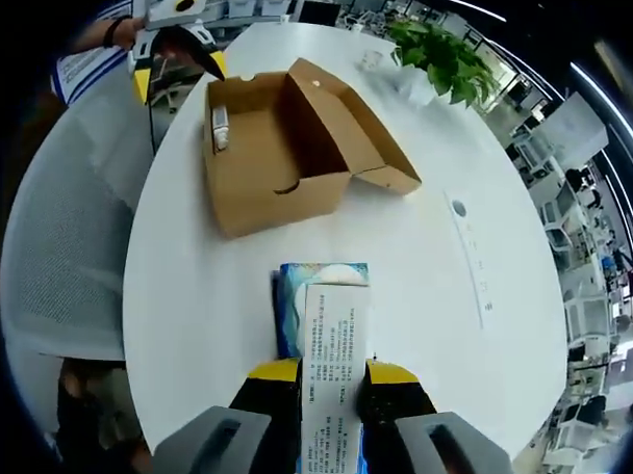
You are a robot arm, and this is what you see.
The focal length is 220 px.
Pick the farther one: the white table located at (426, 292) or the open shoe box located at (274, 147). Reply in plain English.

Out of the white table located at (426, 292) and the open shoe box located at (274, 147), the one further from the camera is the open shoe box.

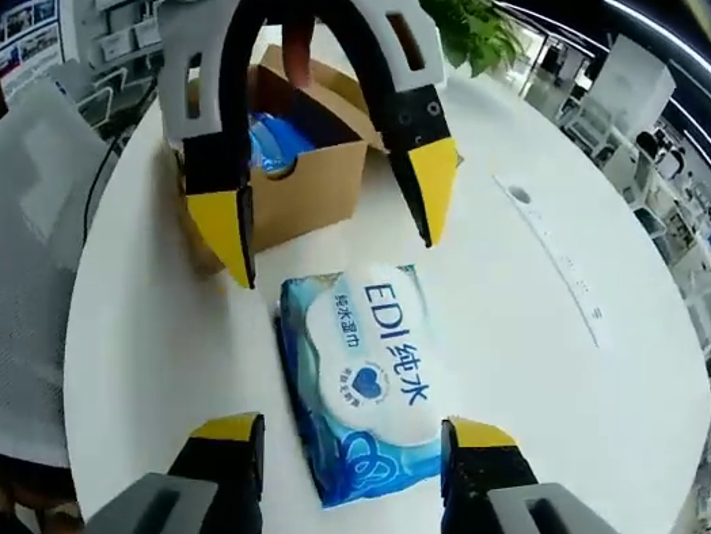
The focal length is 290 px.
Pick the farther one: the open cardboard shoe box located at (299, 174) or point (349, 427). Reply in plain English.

Out of the open cardboard shoe box located at (299, 174) and point (349, 427), the one further from the camera is the open cardboard shoe box located at (299, 174).

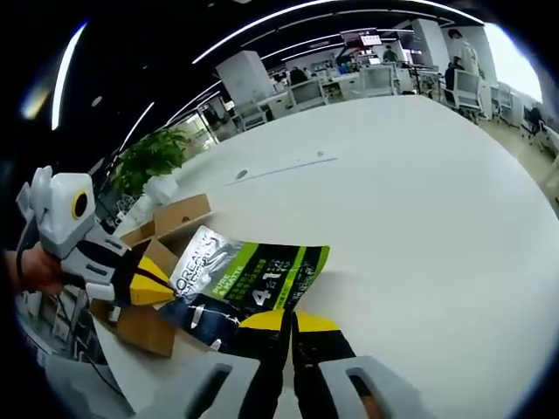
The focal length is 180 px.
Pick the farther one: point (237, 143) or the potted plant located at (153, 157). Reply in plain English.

Out of point (237, 143) and the potted plant located at (153, 157), the one further from the camera is point (237, 143).

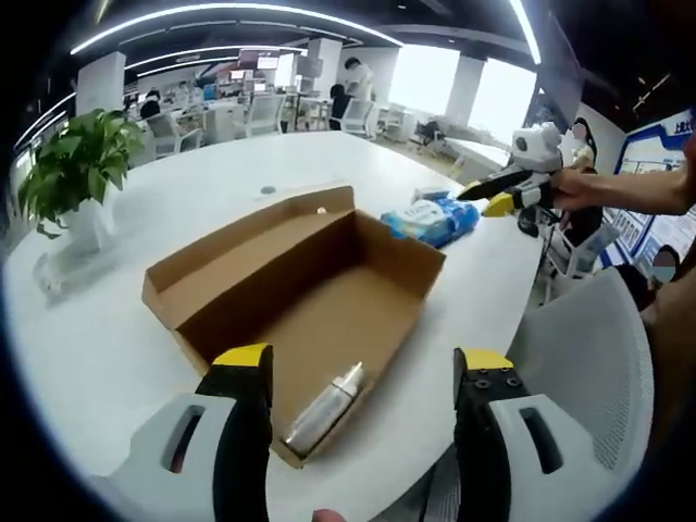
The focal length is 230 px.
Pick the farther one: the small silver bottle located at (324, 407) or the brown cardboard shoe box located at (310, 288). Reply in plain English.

Out of the small silver bottle located at (324, 407) and the brown cardboard shoe box located at (310, 288), the one further from the camera is the brown cardboard shoe box.

